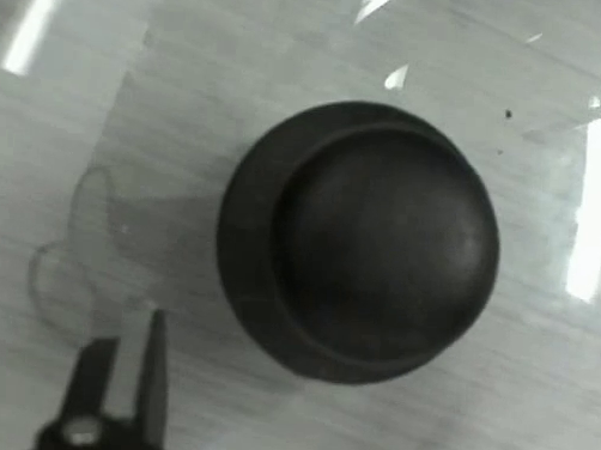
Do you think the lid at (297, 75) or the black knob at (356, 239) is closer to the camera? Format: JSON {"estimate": "black knob"}
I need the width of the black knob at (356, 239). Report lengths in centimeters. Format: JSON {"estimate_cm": 5.7}
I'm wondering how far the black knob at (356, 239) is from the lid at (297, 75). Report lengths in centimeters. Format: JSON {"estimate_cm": 7.2}
